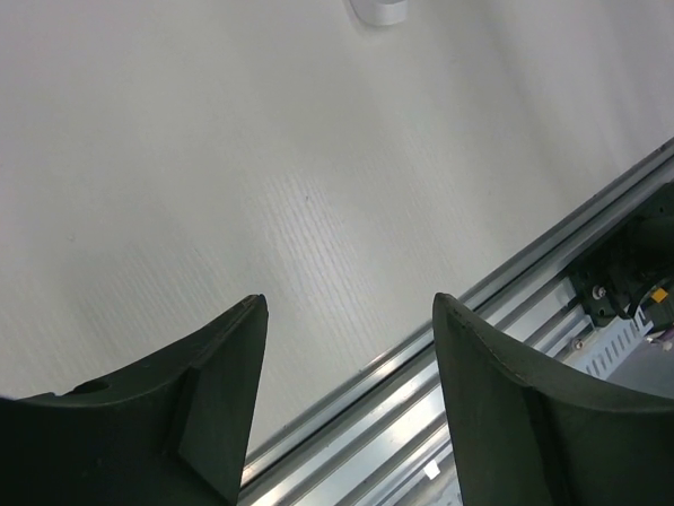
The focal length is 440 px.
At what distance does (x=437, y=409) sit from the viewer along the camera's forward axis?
0.342 metres

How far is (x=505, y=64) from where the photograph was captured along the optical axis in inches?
15.21

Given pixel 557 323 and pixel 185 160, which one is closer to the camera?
pixel 185 160

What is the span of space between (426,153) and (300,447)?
237 millimetres

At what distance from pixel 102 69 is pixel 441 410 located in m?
0.330

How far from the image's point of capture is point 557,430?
0.059 m

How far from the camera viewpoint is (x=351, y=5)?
1.068ft

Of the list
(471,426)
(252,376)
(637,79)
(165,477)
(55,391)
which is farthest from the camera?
(637,79)

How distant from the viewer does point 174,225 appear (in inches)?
10.63

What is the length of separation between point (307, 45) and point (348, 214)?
0.122 metres

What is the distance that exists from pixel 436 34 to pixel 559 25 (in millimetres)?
154

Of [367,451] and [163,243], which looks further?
[367,451]

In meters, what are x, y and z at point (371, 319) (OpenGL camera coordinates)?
(0.026, -0.048, -0.323)

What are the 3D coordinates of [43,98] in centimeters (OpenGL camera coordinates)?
(-16.3, 8.6, -24.5)

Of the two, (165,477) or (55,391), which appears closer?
(165,477)

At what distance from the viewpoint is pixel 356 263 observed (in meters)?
0.319

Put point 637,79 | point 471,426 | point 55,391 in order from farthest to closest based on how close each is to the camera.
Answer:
point 637,79
point 55,391
point 471,426

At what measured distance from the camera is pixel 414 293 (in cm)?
33.9

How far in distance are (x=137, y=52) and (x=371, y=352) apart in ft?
0.818

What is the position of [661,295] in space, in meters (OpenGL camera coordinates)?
(0.347, -0.045, -0.461)

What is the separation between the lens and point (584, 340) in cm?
40.6

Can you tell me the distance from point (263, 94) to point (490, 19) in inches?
8.92

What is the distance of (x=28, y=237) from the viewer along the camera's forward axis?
0.240m
